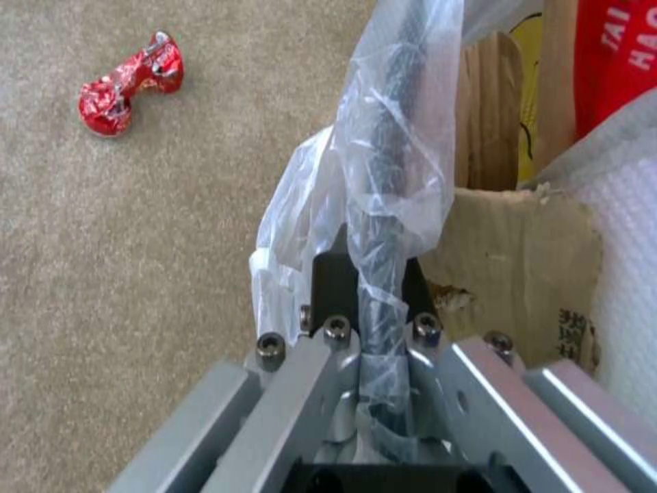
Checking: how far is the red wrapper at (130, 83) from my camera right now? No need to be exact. Somewhere near 15 inches.
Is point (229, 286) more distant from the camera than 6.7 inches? Yes
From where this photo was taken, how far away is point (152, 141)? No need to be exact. 16 inches or so.
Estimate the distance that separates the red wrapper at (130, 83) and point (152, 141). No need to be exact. About 2 inches apart.
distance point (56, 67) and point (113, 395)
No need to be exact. About 13 inches.
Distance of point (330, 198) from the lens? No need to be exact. 6 inches, roughly.
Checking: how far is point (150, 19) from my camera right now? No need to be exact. Roughly 18 inches from the viewpoint.
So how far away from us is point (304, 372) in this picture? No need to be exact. Estimated at 3 inches.
